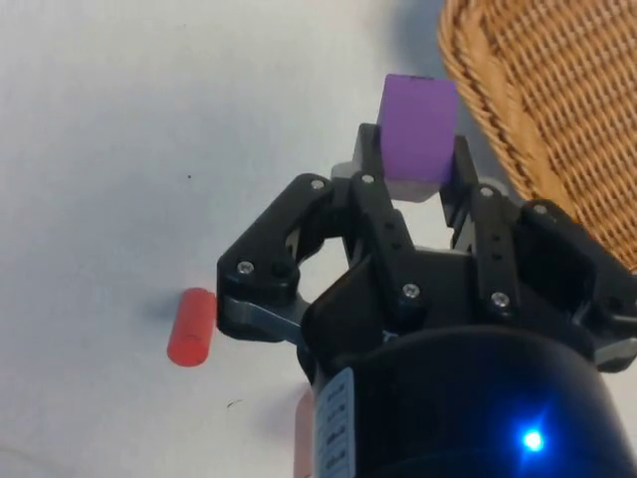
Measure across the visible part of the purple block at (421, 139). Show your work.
Actual size ~ 2.5 cm
Opposite edges: (381, 135), (453, 143)
Apparent size = sqrt((453 - 381)**2 + (143 - 135)**2) = 72 px
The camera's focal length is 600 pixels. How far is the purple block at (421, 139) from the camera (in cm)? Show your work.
Distance from the camera = focal length * actual size / apparent size = 600 * 2.5 / 72 = 20.8 cm
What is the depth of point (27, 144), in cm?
40.5
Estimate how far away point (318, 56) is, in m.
0.378
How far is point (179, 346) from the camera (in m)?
0.422
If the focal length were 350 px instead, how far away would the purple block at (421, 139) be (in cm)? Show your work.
Distance from the camera = focal length * actual size / apparent size = 350 * 2.5 / 72 = 12.2 cm
